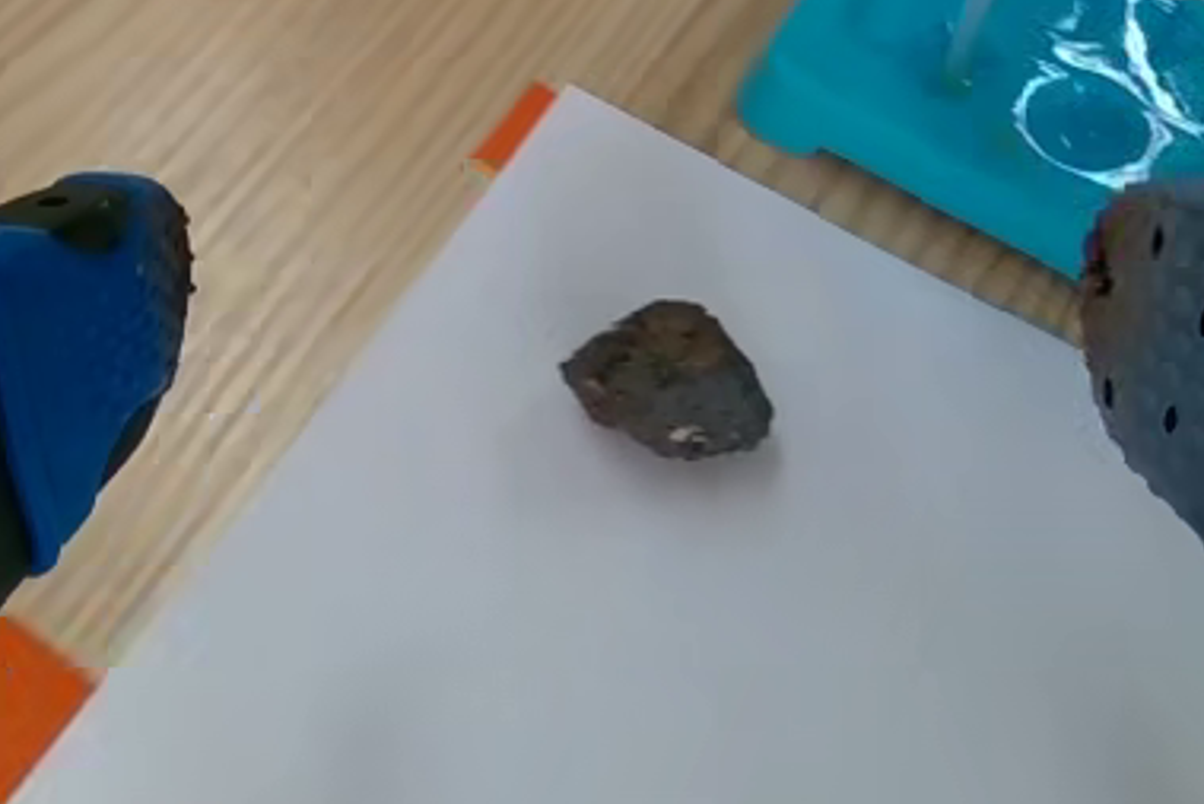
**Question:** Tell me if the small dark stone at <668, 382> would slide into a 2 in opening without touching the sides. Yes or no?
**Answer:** Yes.

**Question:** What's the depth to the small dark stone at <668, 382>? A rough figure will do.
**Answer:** The camera is 16 cm from the small dark stone at <668, 382>.

